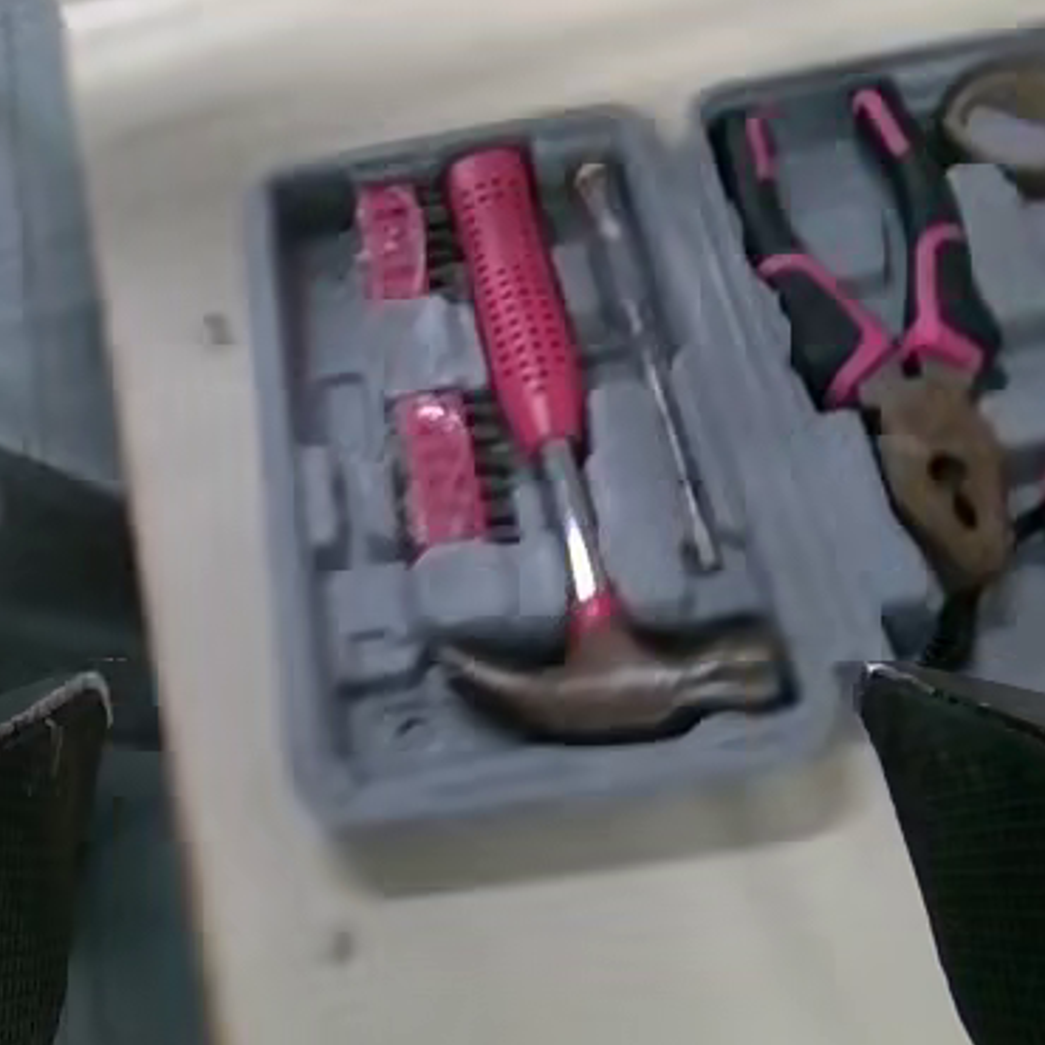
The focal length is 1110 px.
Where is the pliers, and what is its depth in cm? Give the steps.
Position in the image: (913, 377)
Opposite edges: (798, 372), (981, 299)
Apparent size = sqrt((981 - 798)^2 + (372 - 299)^2) = 197 px
Physical size ≈ 4.8 cm
Depth = focal length * physical size / apparent size = 1110 * 4.8 / 197 = 27.0 cm
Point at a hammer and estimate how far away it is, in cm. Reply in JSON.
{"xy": [619, 687], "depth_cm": 24.2}
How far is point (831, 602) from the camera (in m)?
0.245
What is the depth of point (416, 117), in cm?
35.5
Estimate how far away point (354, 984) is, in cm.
23.9
